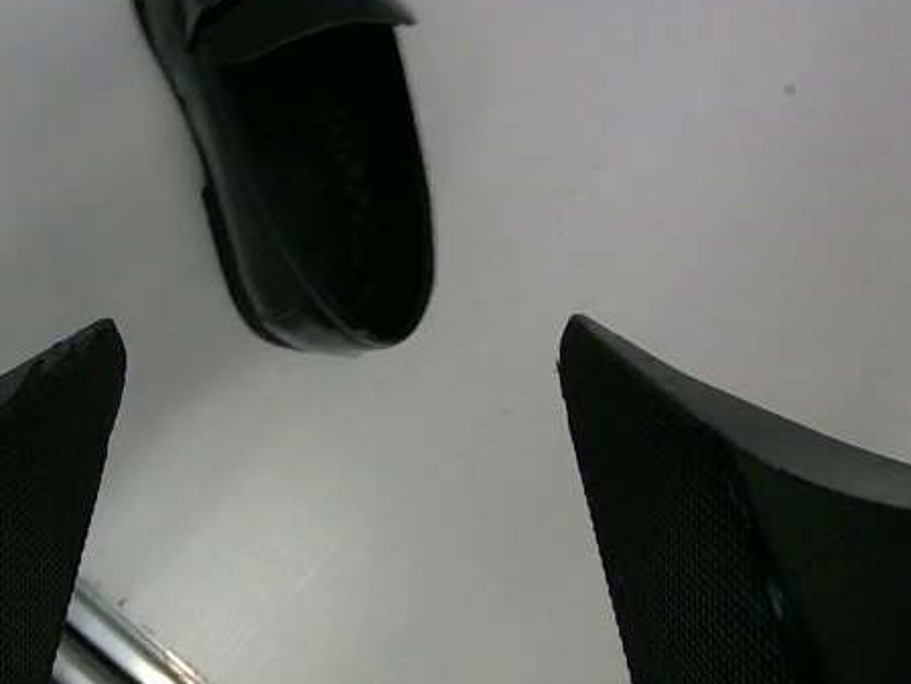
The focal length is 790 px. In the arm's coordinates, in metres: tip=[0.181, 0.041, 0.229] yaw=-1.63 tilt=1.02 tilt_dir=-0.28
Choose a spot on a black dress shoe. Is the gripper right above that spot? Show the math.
Black dress shoe: at (266, 1)
Spot straight below the gripper: (183, 318)
Offset right in the picture ≈ 0.018 m
Offset up in the picture ≈ 0.116 m
Picture right, in the arm's axes = (cos(yaw), sin(yaw)) = (cos(-1.63), sin(-1.63)) = (-0.059, -0.998)
Picture up, in the arm's axes = (-sin(yaw), cos(yaw)) = (0.998, -0.059)
Move = offset right · picture right + offset up · picture up = 0.018 · (-0.059, -0.998) + 0.116 · (0.998, -0.059) = (0.115, -0.025) m
Target = tip + move = (0.181, 0.041) + (0.115, -0.025) = (0.296, 0.016) m
Distance to move = √(0.115² + (-0.025)²) = 0.118 m
Lined up (within 0.02 m)? 0.118 ≥ 0.02, so no
